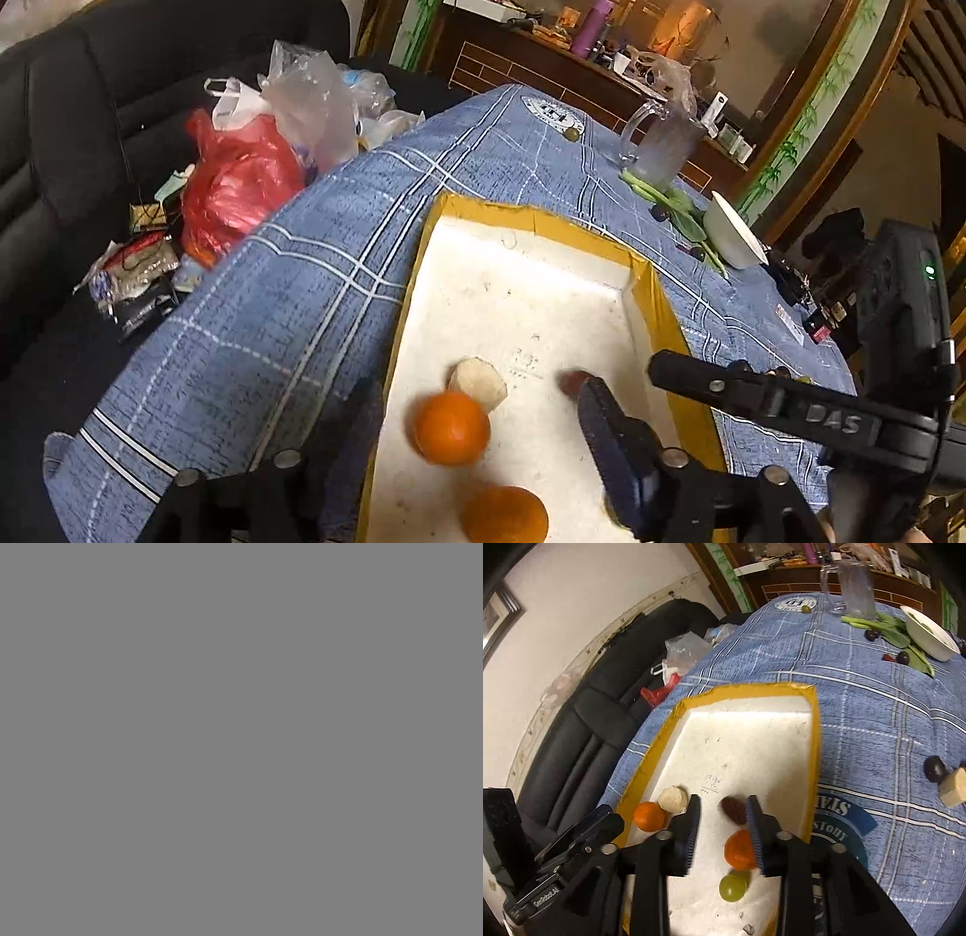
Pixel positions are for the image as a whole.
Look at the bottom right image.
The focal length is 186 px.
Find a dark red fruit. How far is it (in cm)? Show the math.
Position in the image: (734, 810)
Edges: (728, 817), (743, 802)
Size in pixels = sqrt((743 - 728)^2 + (817 - 802)^2) = 21 px
Actual size ≈ 2.0 cm
Distance from the camera = focal length * actual size / size in pixels = 186 * 2.0 / 21 = 17.7 cm
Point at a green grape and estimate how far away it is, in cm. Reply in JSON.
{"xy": [732, 888], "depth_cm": 12.0}
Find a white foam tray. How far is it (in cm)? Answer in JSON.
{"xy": [755, 736], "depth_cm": 21.1}
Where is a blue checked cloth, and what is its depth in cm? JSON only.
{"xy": [875, 712], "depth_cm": 15.2}
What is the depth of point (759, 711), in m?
0.221
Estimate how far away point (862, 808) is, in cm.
12.2
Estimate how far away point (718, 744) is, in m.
0.227
